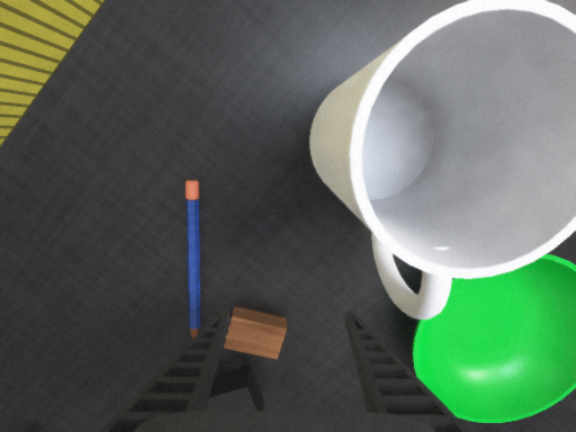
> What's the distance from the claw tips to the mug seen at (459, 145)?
12.5 cm
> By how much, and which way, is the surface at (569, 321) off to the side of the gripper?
18.7 cm right
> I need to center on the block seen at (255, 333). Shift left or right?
Left
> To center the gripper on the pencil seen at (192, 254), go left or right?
Left
